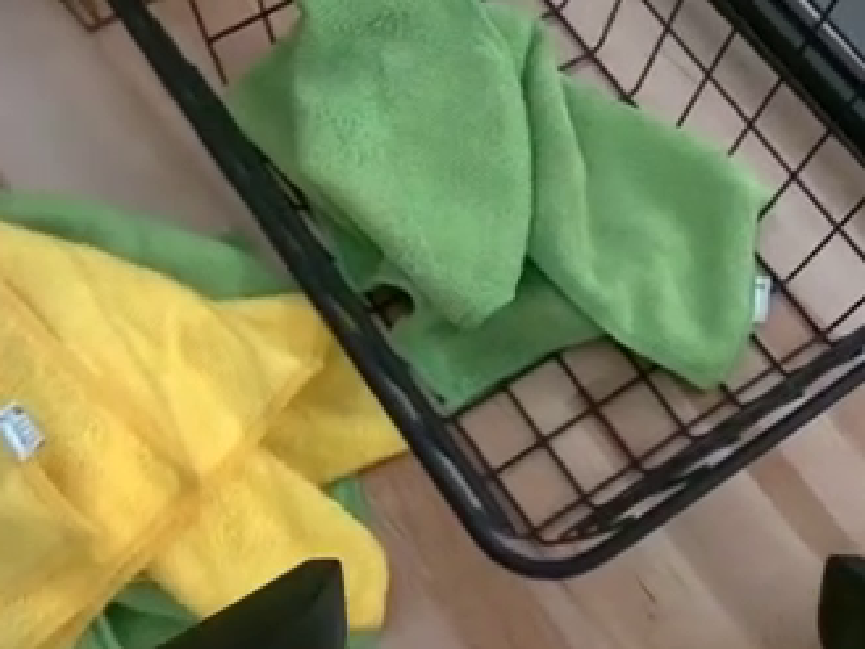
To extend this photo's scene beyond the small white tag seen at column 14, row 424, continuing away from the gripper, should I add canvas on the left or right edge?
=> left
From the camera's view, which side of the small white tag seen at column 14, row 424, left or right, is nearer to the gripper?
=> right
